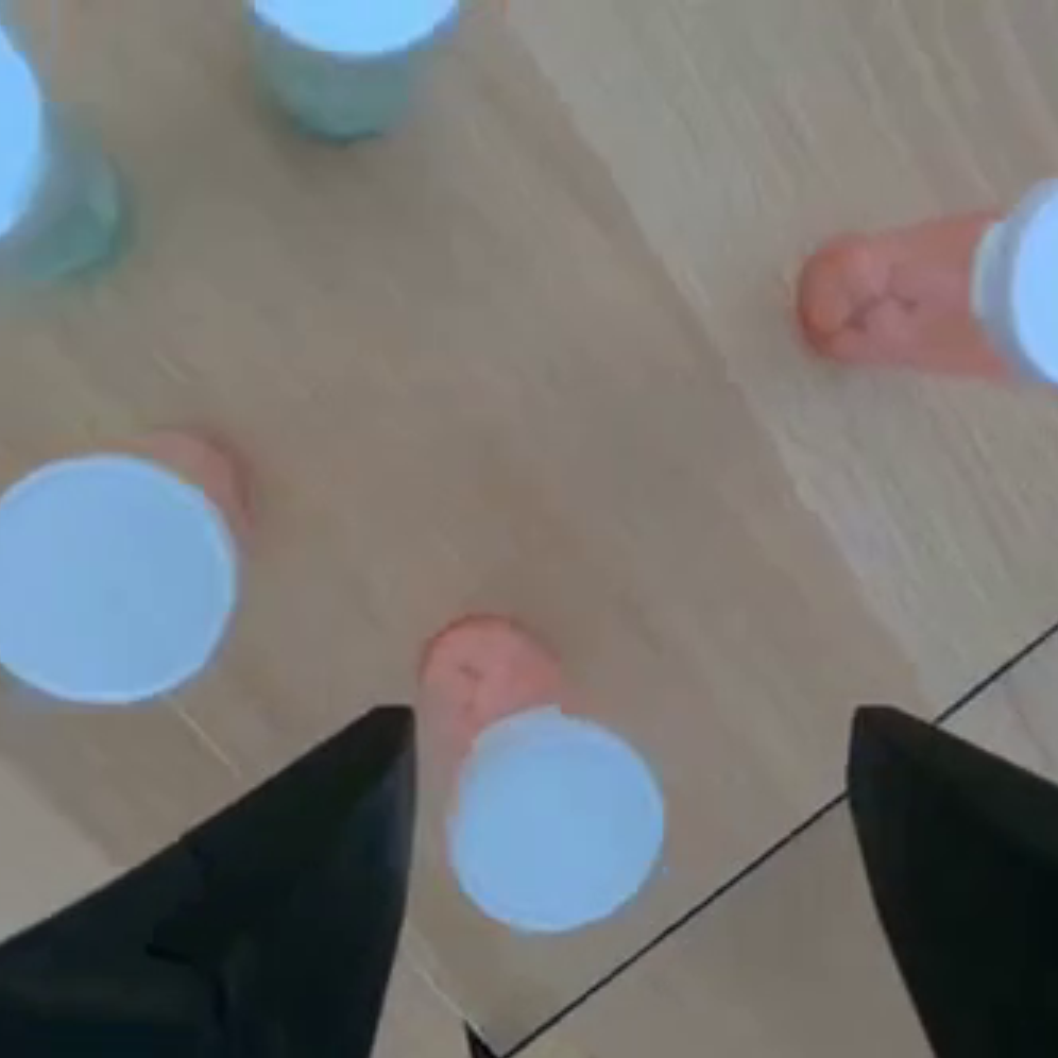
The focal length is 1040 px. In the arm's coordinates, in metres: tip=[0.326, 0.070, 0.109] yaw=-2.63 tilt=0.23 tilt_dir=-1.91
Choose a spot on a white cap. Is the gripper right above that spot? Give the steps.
White cap: pixel (103, 546)
Going straight down, the gripper lands at: (541, 590)
Error right in the picture ≈ -0.056 m
Error up in the picture ≈ 0.021 m
Picture right, in the arm's axes = (cos(yaw), sin(yaw)) = (cos(-2.63), sin(-2.63)) = (-0.872, -0.490)
Picture up, in the arm's axes = (-sin(yaw), cos(yaw)) = (0.490, -0.872)
Move = error right × picture right + error up × picture up = -0.056 × (-0.872, -0.490) + 0.021 × (0.490, -0.872) = (0.059, 0.009) m
Target = tip + move = (0.326, 0.070) + (0.059, 0.009) = (0.385, 0.079) m
Length of the move = √(0.059² + 0.009²) = 0.060 m
Lined up (within 0.02 m)? 0.060 ≥ 0.02, so no
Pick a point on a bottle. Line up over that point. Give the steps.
Bottle: pixel (1040, 291)
Going straight down, the gripper lands at: (541, 590)
Error right in the picture ≈ 0.051 m
Error up in the picture ≈ 0.048 m
Picture right, in the arm's axes = (cos(yaw), sin(yaw)) = (cos(-2.63), sin(-2.63)) = (-0.872, -0.490)
Picture up, in the arm's axes = (-sin(yaw), cos(yaw)) = (0.490, -0.872)
Move = error right × picture right + error up × picture up = 0.051 × (-0.872, -0.490) + 0.048 × (0.490, -0.872) = (-0.021, -0.067) m
Target = tip + move = (0.326, 0.070) + (-0.021, -0.067) = (0.305, 0.003) m
Length of the move = √((-0.021)² + (-0.067)²) = 0.070 m
Lined up before the move (within 0.02 m)? 0.070 ≥ 0.02, so no
